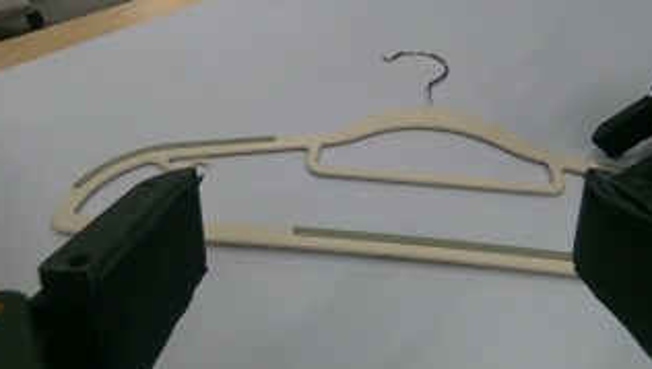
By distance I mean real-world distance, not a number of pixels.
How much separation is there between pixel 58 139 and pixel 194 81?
10.0cm

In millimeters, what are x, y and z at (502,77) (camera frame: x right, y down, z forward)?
(138, -84, 340)

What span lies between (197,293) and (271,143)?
0.108m

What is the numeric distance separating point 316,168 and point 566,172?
153 mm

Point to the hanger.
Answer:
(421, 118)

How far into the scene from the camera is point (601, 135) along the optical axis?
0.269m

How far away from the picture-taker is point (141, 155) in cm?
28.5

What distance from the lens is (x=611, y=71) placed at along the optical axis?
13.48 inches

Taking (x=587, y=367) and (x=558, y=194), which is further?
(x=558, y=194)

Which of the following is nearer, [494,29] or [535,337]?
[535,337]

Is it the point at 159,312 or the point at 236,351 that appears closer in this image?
the point at 159,312

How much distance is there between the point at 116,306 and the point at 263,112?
256 mm

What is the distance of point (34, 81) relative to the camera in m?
0.345

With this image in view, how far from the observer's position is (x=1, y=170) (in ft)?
0.919

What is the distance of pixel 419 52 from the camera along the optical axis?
36.6 cm

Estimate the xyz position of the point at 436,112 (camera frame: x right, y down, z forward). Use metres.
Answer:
(0.077, -0.051, 0.308)

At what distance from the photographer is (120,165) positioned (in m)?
0.278

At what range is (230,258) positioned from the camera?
0.762ft
